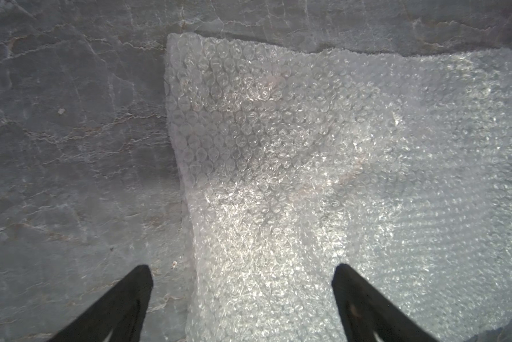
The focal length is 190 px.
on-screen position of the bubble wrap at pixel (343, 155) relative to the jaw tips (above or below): Above
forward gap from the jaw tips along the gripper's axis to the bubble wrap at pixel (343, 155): 0.109 m
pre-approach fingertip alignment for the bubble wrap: Right by 0.102 m; up by 0.013 m
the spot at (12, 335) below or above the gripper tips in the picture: Below
